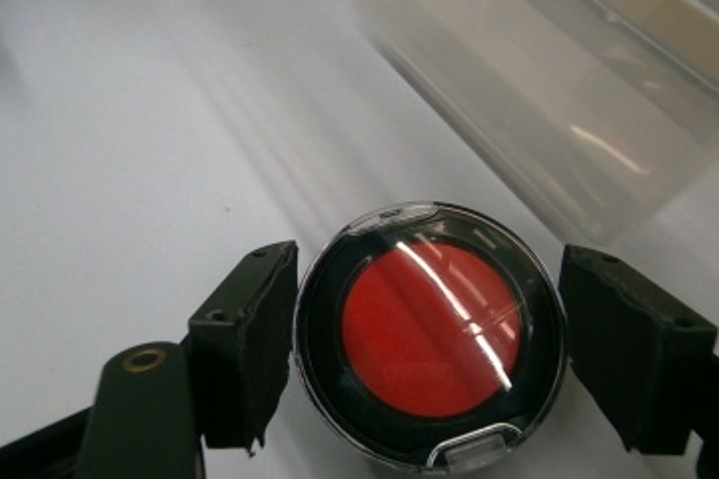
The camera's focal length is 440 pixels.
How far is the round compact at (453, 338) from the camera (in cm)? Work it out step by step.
Physical size: about 5.4 cm
Edge pixels: (294, 338), (564, 338)
Apparent size = 564 - 294 = 270 px
Depth = focal length * physical size / apparent size = 440 * 5.4 / 270 = 8.8 cm
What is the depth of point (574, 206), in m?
0.139
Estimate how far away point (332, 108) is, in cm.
15.6
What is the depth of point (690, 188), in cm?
14.1
